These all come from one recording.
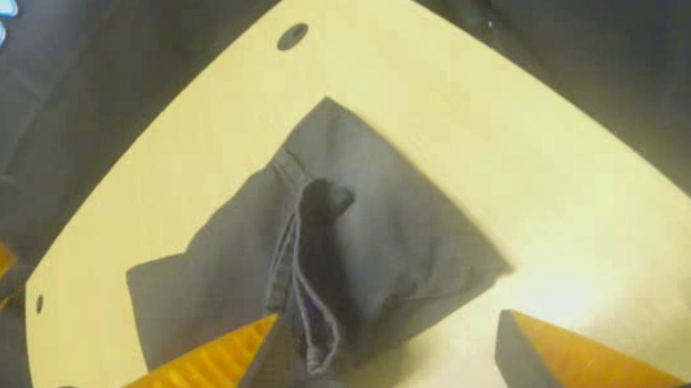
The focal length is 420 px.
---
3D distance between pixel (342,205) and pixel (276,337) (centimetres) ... 17
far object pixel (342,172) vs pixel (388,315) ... pixel (342,172)
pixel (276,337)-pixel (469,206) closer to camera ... pixel (276,337)
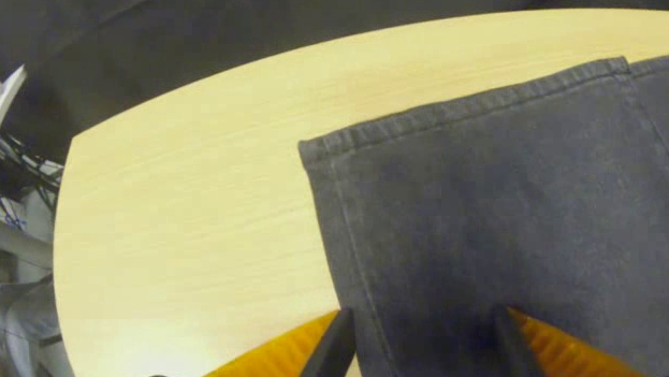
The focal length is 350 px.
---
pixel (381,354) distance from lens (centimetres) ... 16
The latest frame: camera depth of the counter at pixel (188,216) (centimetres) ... 22
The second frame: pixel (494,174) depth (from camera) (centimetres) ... 18
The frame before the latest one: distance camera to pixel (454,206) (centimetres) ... 27
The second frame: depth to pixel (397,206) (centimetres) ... 19
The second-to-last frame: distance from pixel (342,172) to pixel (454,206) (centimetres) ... 9
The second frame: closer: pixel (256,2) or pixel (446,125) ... pixel (446,125)
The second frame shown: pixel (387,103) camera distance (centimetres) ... 22
